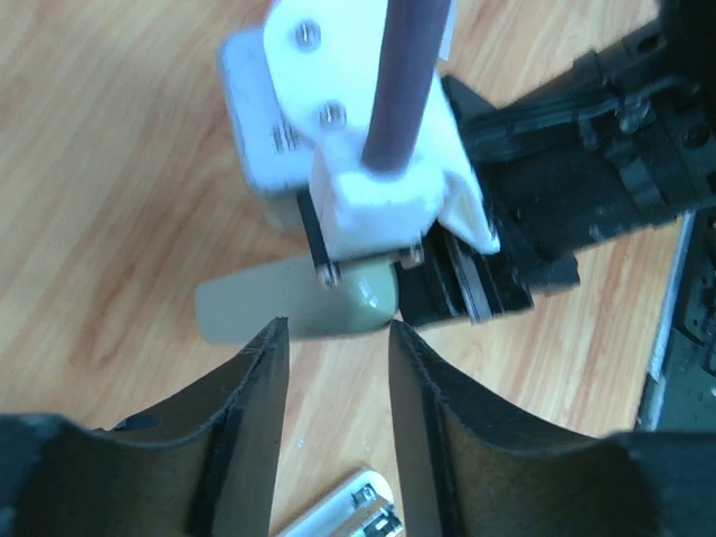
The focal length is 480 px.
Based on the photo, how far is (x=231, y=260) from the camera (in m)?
0.24

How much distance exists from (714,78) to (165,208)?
0.677ft

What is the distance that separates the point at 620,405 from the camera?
14.49 inches

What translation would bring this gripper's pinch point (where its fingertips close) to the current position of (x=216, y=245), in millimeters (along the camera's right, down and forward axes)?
(-63, -30, 86)

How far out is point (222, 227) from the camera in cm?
23.7

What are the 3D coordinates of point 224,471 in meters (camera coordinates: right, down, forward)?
(-0.017, 0.025, 0.060)

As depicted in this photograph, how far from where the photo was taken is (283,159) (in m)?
0.09

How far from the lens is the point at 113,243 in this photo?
21.3cm

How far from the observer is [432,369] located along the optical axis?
0.10m

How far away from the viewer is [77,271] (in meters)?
0.20

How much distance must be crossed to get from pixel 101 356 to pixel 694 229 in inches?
18.61

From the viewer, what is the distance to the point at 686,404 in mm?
401

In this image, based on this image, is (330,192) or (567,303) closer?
(330,192)

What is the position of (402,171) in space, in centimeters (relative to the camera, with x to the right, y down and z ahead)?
(0.7, -1.5, 7.3)

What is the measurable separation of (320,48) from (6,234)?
171 mm

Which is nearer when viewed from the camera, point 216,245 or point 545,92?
point 545,92

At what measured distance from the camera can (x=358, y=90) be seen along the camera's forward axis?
0.313 ft

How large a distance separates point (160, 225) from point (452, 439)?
0.19m

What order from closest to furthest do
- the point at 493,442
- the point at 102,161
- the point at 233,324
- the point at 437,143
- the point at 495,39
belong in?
the point at 493,442 → the point at 437,143 → the point at 233,324 → the point at 102,161 → the point at 495,39

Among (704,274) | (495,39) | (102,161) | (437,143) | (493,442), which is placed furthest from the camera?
(704,274)

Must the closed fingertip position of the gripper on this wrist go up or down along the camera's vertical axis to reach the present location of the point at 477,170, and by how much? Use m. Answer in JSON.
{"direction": "up", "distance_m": 0.049}

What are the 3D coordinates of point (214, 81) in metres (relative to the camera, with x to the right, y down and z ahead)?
(-0.073, -0.095, 0.242)

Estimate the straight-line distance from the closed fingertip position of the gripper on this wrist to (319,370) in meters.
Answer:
0.11

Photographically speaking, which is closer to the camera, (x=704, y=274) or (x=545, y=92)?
(x=545, y=92)

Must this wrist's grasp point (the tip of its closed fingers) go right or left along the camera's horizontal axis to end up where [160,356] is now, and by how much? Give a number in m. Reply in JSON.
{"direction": "left", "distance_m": 0.084}

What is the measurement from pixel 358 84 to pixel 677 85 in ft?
0.29

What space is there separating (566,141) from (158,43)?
0.638ft
